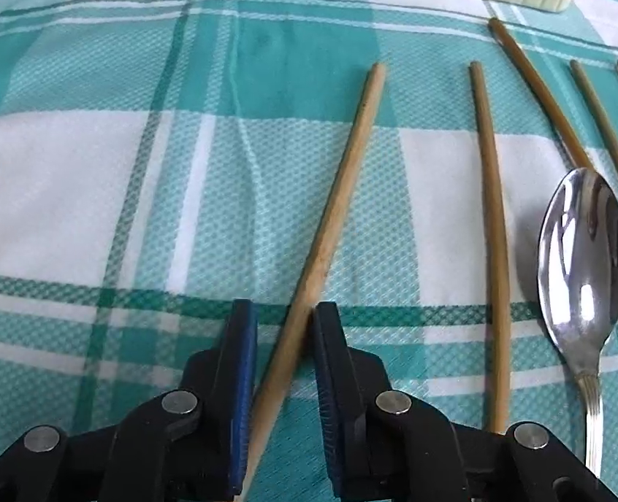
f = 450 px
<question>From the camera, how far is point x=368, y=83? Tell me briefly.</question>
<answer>18.0cm.</answer>
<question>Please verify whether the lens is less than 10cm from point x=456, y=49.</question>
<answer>No.</answer>
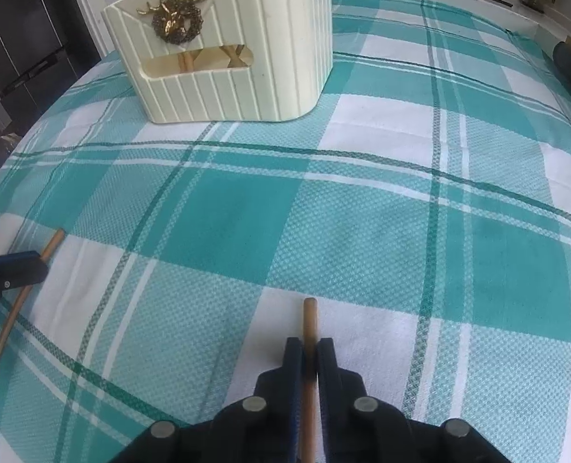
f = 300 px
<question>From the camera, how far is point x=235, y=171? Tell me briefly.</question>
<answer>18.7cm.</answer>
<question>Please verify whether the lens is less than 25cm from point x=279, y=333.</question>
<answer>Yes.</answer>
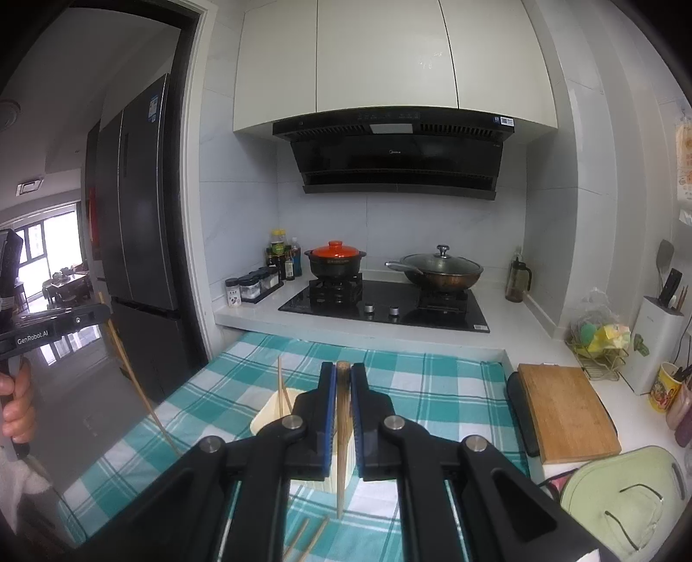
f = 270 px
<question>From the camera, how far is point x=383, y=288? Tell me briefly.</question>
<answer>114.7cm.</answer>
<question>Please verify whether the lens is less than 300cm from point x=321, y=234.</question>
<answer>Yes.</answer>
